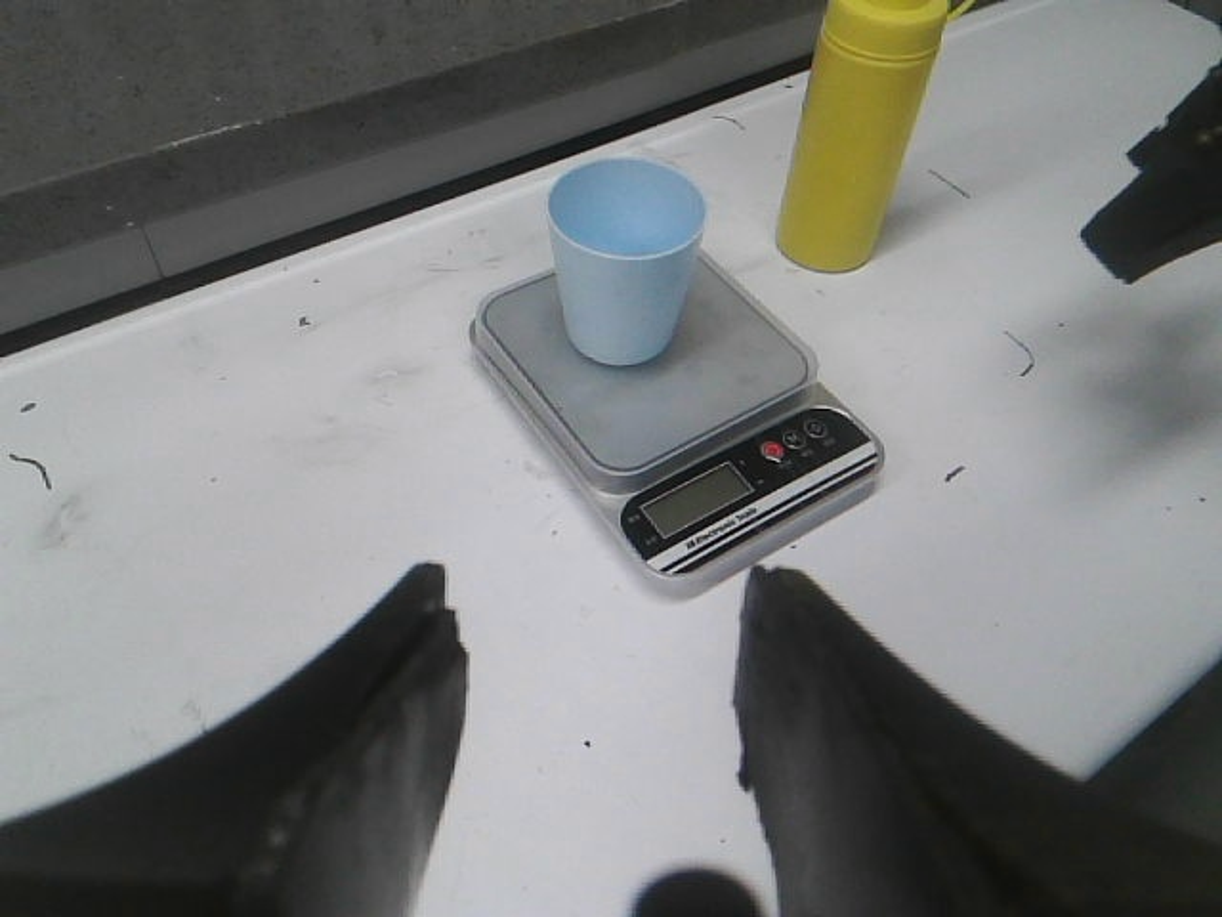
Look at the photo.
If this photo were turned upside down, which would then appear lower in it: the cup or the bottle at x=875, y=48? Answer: the bottle
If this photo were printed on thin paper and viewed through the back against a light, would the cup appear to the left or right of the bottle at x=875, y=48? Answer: right
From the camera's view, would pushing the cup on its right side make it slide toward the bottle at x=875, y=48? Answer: no
